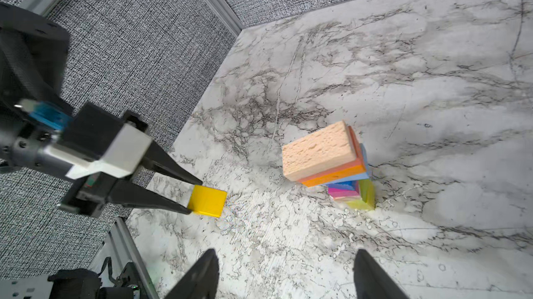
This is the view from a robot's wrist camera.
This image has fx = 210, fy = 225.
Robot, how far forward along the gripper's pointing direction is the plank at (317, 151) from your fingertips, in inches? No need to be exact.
3
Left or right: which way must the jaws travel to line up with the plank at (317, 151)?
right
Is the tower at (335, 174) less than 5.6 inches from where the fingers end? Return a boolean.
true
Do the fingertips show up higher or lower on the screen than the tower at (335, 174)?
lower
